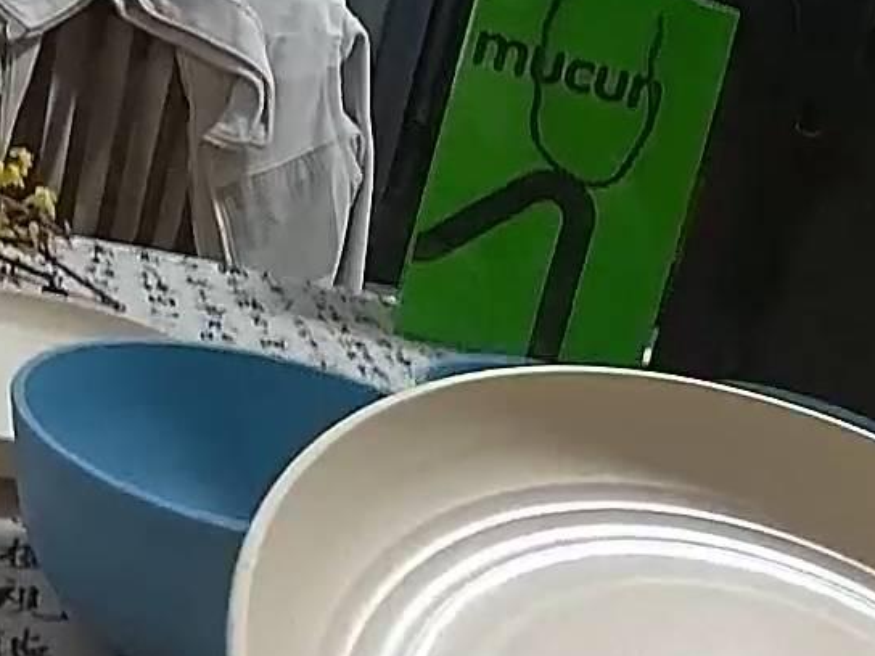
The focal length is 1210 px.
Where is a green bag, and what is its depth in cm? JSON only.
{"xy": [579, 106], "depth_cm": 76.8}
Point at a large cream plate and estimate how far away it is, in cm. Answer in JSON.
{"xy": [732, 600], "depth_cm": 22.2}
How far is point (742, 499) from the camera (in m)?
0.241
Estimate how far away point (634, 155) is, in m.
0.776
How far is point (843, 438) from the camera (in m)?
0.242
